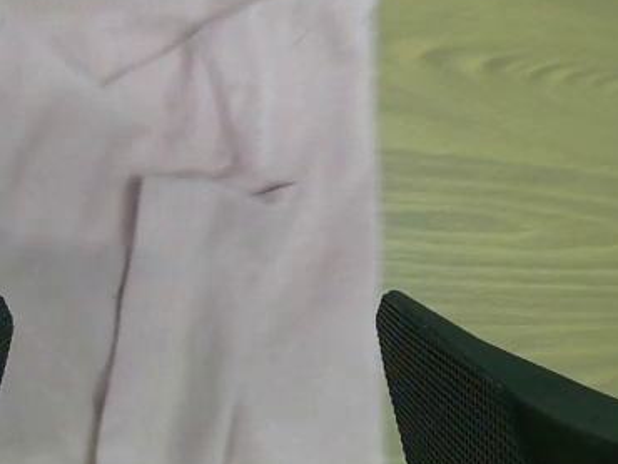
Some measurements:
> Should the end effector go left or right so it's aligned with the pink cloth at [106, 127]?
Left
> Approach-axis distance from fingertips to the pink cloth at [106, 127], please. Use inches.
4.2 inches
